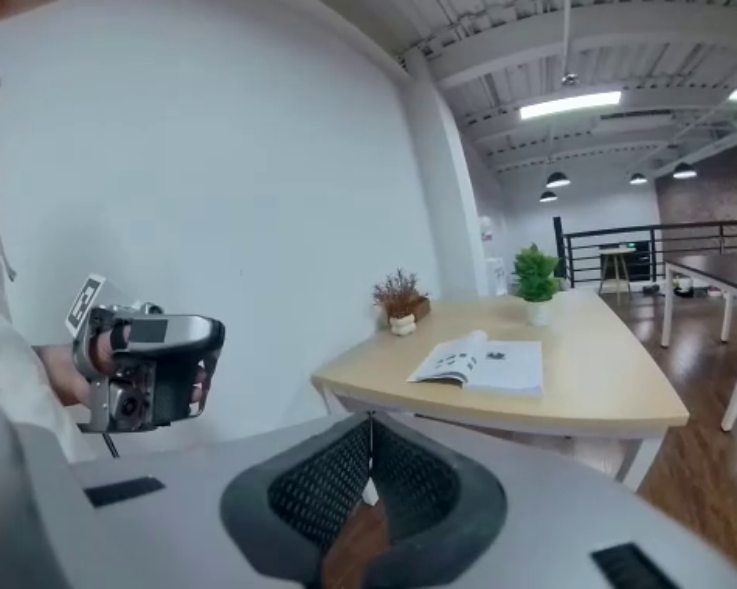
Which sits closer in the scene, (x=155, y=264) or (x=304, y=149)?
(x=155, y=264)

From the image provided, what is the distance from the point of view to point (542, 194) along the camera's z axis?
4.606 meters

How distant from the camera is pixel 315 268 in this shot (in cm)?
87.7

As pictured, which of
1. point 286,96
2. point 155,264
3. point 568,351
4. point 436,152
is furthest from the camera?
point 436,152

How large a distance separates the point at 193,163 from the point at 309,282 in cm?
53.7

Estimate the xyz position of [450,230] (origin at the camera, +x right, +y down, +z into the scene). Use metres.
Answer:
(0.665, -0.525, 1.810)

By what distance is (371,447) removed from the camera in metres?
0.100

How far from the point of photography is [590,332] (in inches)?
22.50

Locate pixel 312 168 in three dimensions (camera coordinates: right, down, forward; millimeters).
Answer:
(-230, -518, 886)

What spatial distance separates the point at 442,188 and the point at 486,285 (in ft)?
3.161

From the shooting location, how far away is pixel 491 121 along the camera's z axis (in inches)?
117.12

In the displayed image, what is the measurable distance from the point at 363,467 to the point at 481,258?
7.284 ft

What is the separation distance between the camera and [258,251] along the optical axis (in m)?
0.696

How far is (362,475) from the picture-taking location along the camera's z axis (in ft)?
0.310

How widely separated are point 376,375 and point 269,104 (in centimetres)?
105.0

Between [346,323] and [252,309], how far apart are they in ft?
1.374

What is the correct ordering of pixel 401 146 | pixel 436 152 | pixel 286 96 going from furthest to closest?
pixel 436 152 → pixel 401 146 → pixel 286 96

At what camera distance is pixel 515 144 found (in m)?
4.016

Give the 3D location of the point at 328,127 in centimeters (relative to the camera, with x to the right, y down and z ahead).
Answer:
(-19.1, -78.0, 96.1)

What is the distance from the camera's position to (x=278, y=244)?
75.4cm

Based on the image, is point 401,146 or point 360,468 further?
point 401,146

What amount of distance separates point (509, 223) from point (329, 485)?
642.7 cm

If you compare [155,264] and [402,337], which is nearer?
[155,264]
